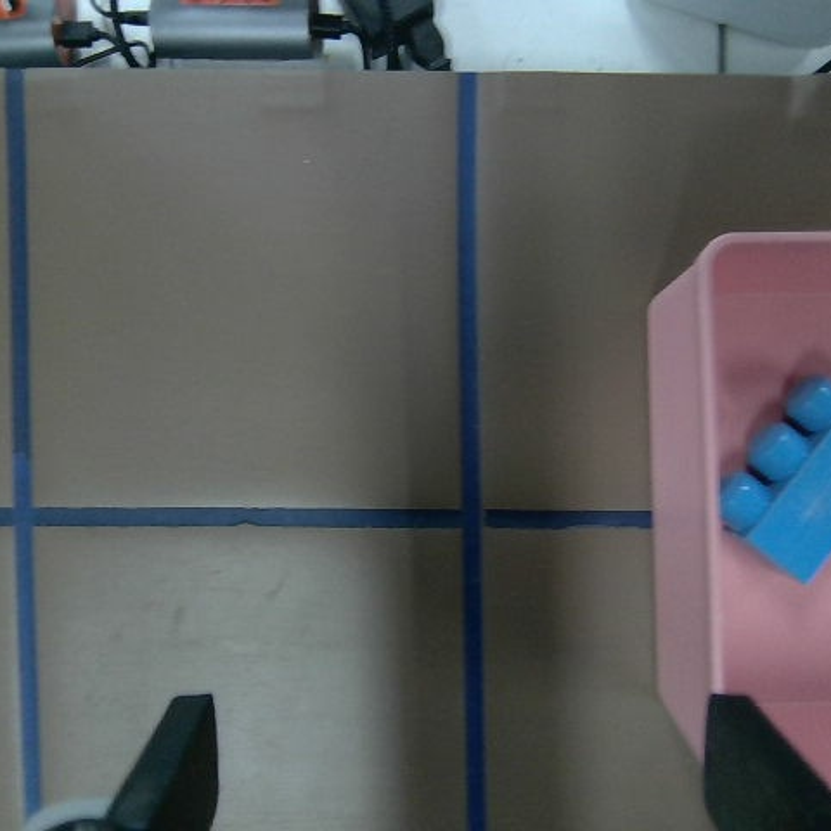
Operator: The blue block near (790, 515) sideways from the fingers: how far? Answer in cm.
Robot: 18.4 centimetres to the right
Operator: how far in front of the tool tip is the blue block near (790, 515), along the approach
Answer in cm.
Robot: approximately 25.3 centimetres
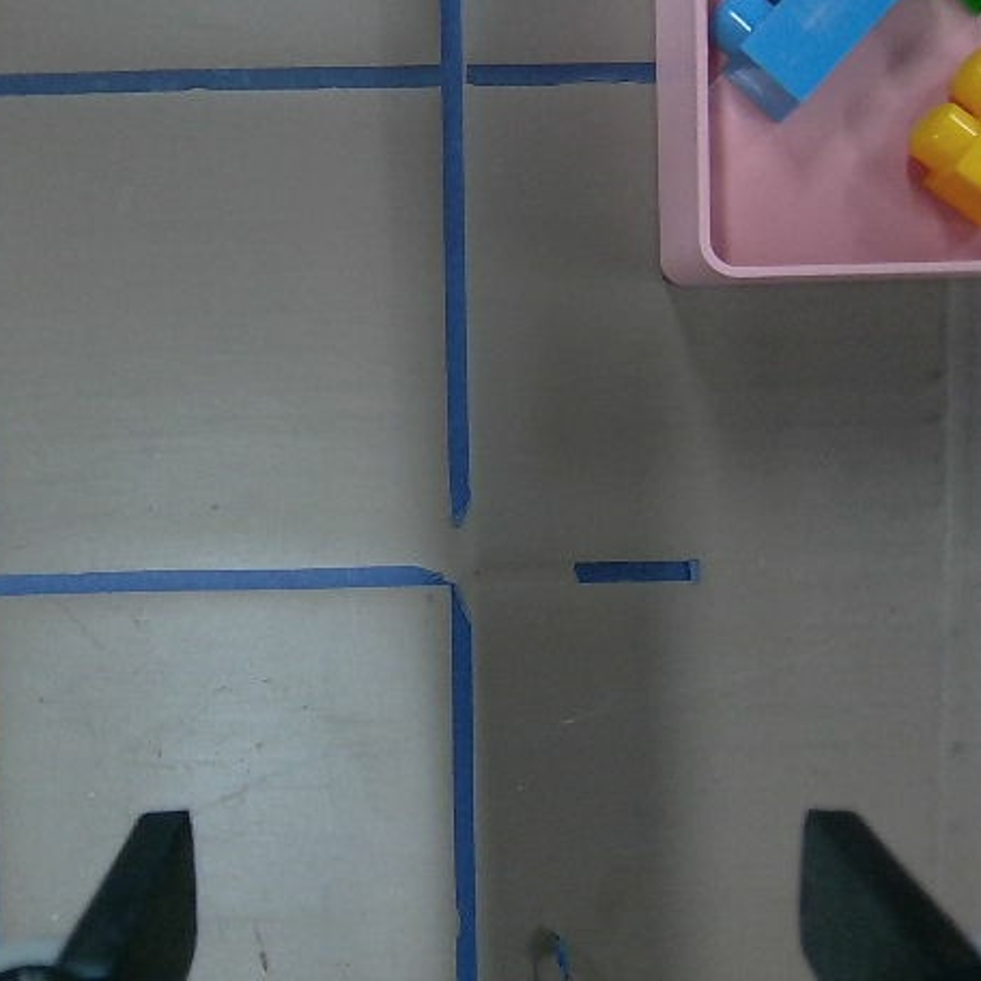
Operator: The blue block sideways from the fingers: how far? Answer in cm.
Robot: 14.4 centimetres to the right
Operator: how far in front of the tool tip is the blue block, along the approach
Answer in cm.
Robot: approximately 30.5 centimetres
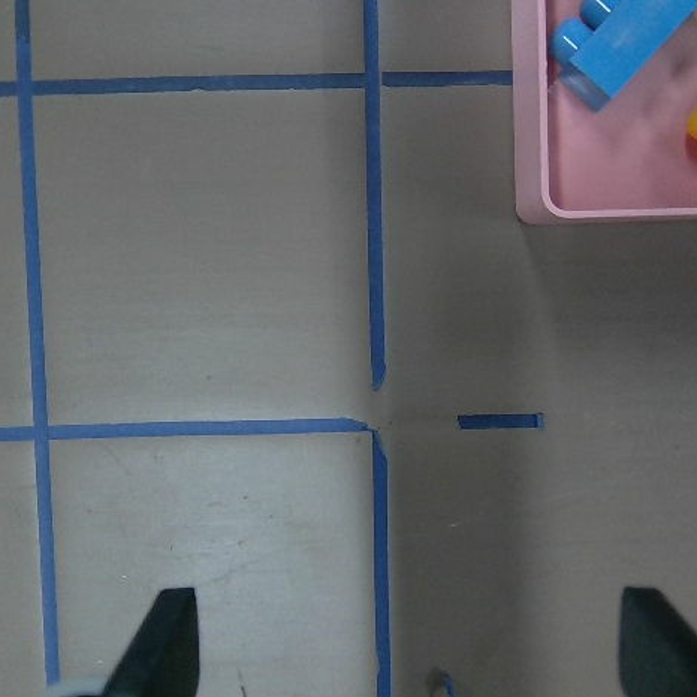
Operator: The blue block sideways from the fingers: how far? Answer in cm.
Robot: 13.9 centimetres to the right
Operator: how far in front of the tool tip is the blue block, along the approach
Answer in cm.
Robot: approximately 31.0 centimetres
